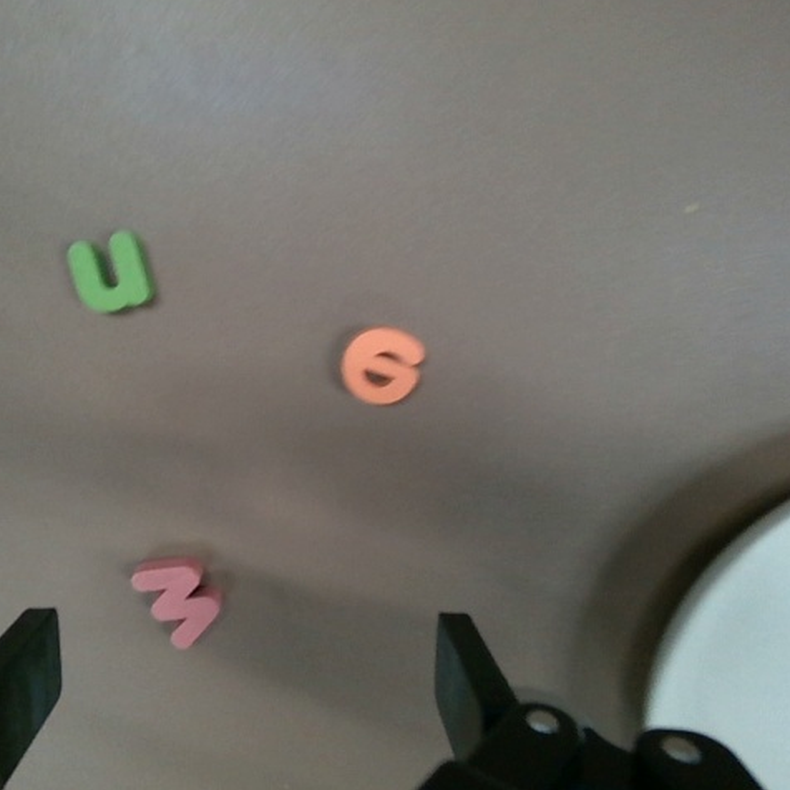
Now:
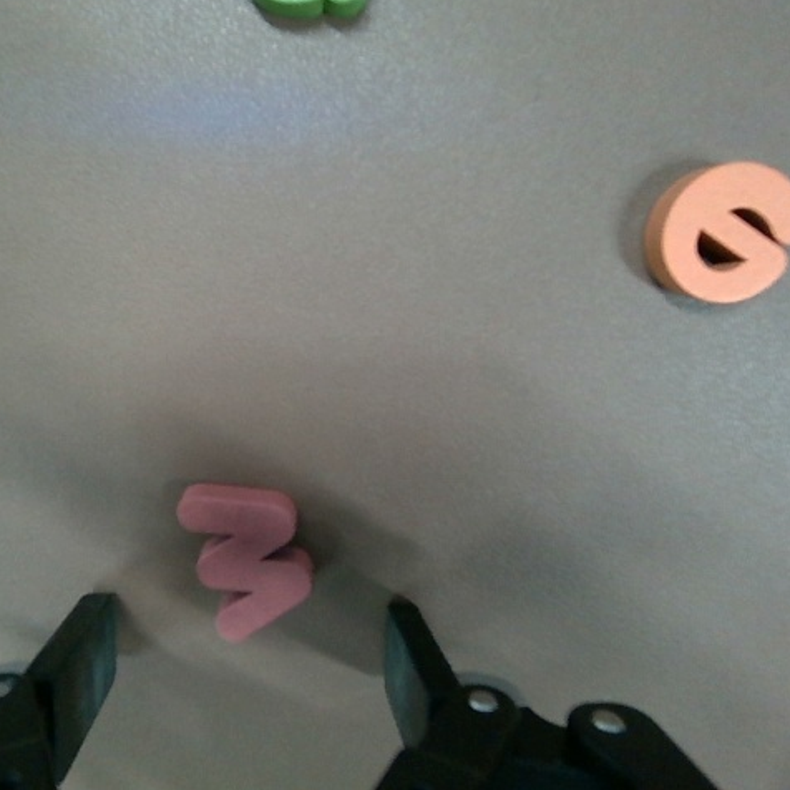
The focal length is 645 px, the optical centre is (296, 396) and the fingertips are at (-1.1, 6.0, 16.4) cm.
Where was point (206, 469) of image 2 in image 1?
[141, 553]
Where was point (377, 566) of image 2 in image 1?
[260, 588]
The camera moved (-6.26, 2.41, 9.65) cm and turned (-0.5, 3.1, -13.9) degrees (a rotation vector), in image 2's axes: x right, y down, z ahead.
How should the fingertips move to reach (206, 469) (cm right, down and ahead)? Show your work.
Match in image 1: (141, 553)
Lens distortion: small
Corrected for the turn = (141, 553) rotated by (0.5, -3.1, 13.9) degrees = (71, 503)
Disparity in x = 71 - 206 = -135 px
Pixels from centre = 71 - 296 = -225 px
Depth = (focal length · move right - pixels from centre · move ahead) / disparity = (645 · (-6.26) - (-225) · 9.65) / (-135) = (-4037.7 - (-2171.25)) / (-135) = -1866.45 / (-135) = 13.8 cm
Right of the camera = (x - centre x) · depth / focal length = (206 - 296) · 13.8 / 645 = -1.9 cm
Down from the camera = (y - centre y) · depth / focal length = (469 - 396) · 13.8 / 645 = 1.6 cm
From the fingertips = (right, down, depth) - fingertips = (-1.9, 1.6, 13.8) - (-1.1, 6.0, 16.4) = (-0.8, -4.4, -2.6) cm
Would closing now pinch that exact spot? no
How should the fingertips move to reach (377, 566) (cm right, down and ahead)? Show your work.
Match in image 1: (260, 588)
Lens distortion: small
Corrected for the turn = (260, 588) rotated by (0.5, -3.1, 13.9) degrees = (181, 565)
Disparity in x = 181 - 377 = -196 px
Pixels from centre = 181 - 296 = -115 px
Depth = (focal length · move right - pixels from centre · move ahead) / disparity = (645 · (-6.26) - (-115) · 9.65) / (-196) = (-4037.7 - (-1109.75)) / (-196) = -2927.95 / (-196) = 14.9 cm
Right of the camera = (x - centre x) · depth / focal length = (377 - 296) · 14.9 / 645 = 1.9 cm
Down from the camera = (y - centre y) · depth / focal length = (566 - 396) · 14.9 / 645 = 3.9 cm
From the fingertips = (right, down, depth) - fingertips = (1.9, 3.9, 14.9) - (-1.1, 6.0, 16.4) = (3.0, -2.1, -1.5) cm
Would closing now pinch that exact spot? no
